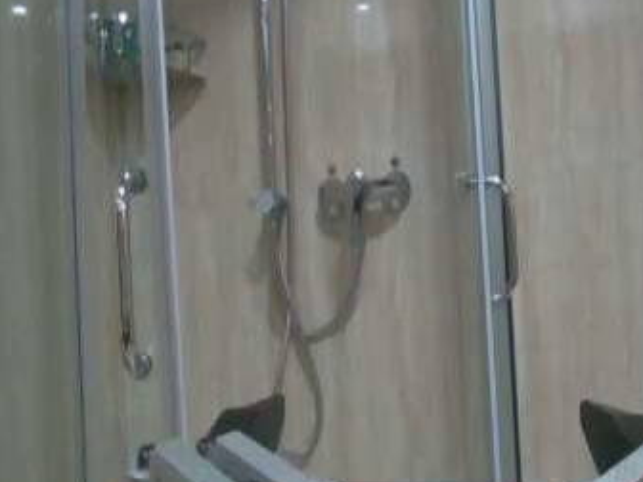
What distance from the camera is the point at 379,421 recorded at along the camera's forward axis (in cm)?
142.1

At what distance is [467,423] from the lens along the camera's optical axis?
4.495 ft

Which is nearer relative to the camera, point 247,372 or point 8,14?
point 8,14

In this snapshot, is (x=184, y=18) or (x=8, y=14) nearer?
(x=8, y=14)

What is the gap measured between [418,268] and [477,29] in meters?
0.517

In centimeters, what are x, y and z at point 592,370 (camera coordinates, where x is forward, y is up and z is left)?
(135.0, -22.0, -61.9)

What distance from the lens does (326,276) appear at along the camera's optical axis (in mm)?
1447

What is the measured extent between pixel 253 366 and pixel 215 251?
21.7 centimetres

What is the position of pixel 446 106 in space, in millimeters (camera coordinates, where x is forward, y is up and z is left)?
(1391, 233, -294)

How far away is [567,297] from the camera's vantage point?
53.62 inches

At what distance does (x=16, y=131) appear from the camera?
3.018 feet

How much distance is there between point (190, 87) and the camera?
1502mm

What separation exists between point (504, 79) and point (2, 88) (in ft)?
3.203

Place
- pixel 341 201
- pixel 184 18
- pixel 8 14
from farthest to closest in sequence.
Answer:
pixel 184 18 > pixel 341 201 > pixel 8 14

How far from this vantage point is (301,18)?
1.472 metres

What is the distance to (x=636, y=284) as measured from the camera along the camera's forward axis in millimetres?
1338

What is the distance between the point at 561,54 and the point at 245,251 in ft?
2.654

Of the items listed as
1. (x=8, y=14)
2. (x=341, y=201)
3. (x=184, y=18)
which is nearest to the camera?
(x=8, y=14)

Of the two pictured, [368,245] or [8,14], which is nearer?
[8,14]

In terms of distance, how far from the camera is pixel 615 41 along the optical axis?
1351mm

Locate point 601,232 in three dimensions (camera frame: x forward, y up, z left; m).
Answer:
(1.352, 0.015, -0.647)

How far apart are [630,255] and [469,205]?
0.556 meters

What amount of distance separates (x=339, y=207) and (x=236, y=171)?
253 millimetres
